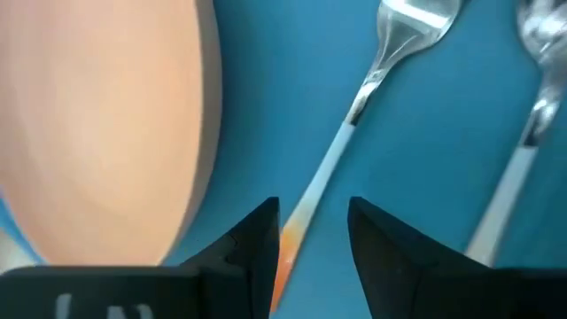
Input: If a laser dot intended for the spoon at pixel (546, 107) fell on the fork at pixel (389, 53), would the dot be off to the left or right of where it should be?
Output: left
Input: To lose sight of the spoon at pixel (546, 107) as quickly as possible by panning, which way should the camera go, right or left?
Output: left
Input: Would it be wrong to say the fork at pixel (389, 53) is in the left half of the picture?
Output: yes
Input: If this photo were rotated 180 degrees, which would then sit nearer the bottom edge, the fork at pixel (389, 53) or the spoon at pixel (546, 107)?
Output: the fork
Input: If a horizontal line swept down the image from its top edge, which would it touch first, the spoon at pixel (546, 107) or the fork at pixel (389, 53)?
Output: the fork
